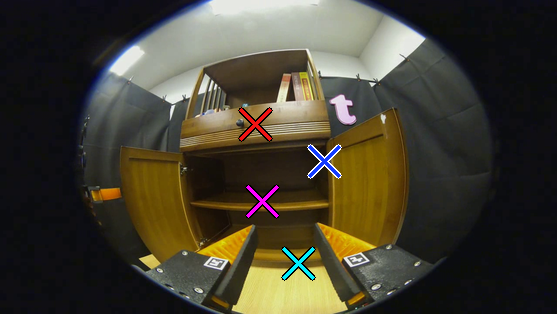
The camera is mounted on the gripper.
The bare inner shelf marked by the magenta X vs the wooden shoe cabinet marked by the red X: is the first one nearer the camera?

no

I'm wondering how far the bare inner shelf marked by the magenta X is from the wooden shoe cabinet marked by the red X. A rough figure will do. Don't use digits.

thirty-five centimetres

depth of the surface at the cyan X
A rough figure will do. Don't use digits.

forty-seven centimetres

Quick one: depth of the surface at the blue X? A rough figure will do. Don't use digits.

forty-four centimetres

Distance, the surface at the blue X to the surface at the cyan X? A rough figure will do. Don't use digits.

fifty-five centimetres

